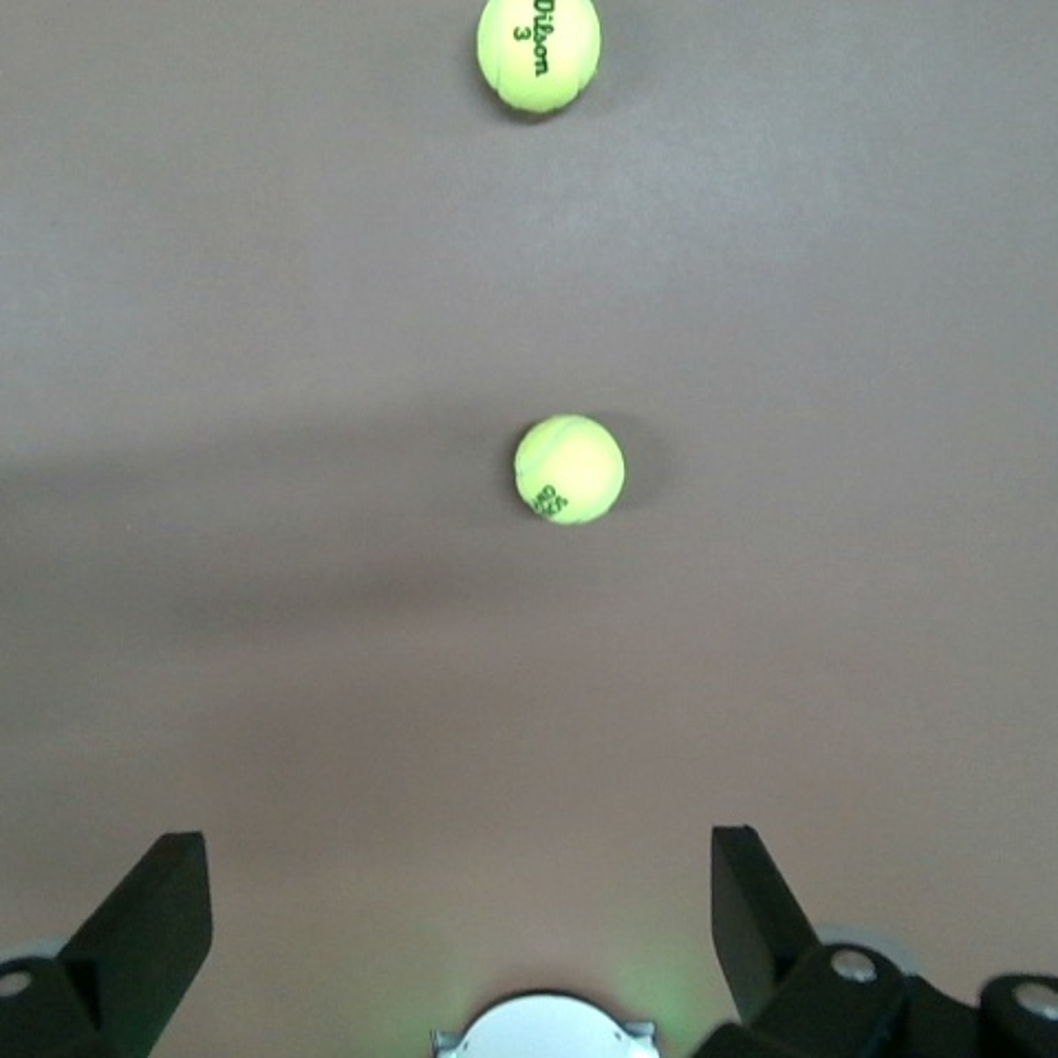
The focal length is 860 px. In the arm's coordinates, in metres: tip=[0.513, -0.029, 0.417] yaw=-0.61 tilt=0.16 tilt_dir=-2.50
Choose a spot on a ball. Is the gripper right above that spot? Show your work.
Ball: at (538, 45)
Going straight down, the gripper lands at: (523, 467)
Gap right in the picture ≈ 0.011 m
Gap up in the picture ≈ 0.230 m
Picture right, in the arm's axes = (cos(yaw), sin(yaw)) = (cos(-0.61), sin(-0.61)) = (0.820, -0.573)
Picture up, in the arm's axes = (-sin(yaw), cos(yaw)) = (0.573, 0.820)
Move = gap right * picture right + gap up * picture up = 0.011 * (0.820, -0.573) + 0.230 * (0.573, 0.820) = (0.141, 0.182) m
Target = tip + move = (0.513, -0.029) + (0.141, 0.182) = (0.654, 0.153) m
Distance to move = sqrt(0.141^2 + 0.182^2) = 0.230 m
Lined up (within 0.02 m)? 0.230 >= 0.02, so no
